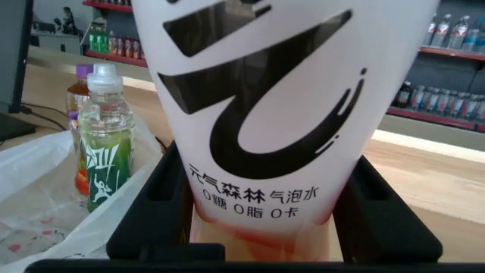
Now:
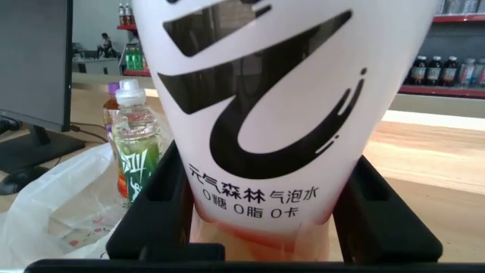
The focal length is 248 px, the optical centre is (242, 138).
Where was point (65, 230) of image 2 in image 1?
[4, 231]
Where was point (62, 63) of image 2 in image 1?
[17, 34]
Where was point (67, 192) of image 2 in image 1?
[10, 185]
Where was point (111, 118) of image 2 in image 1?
[76, 104]
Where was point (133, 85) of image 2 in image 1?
[109, 71]
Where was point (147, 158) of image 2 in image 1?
[117, 154]
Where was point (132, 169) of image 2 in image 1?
[99, 165]
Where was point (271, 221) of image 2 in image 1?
moved
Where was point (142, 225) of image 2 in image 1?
on the gripper
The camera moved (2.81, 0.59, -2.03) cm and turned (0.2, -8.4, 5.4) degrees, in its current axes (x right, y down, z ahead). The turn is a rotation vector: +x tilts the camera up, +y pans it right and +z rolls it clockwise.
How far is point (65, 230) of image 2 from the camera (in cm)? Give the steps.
Same point in image 1: (4, 231)
Lens distortion: small
Without the rotation = (4, 231) rotated by (-0.2, 8.4, -5.4) degrees = (74, 239)
Disparity in x = 74 − 65 = 9 px, too small to triangulate
Depth by eye ≈ 39.2 cm
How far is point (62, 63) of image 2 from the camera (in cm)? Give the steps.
Same point in image 1: (17, 34)
Lens distortion: small
Without the rotation = (17, 34) rotated by (-0.2, 8.4, -5.4) degrees = (69, 64)
Disparity in x = 69 − 62 = 7 px, too small to triangulate
Depth by eye ≈ 48.9 cm
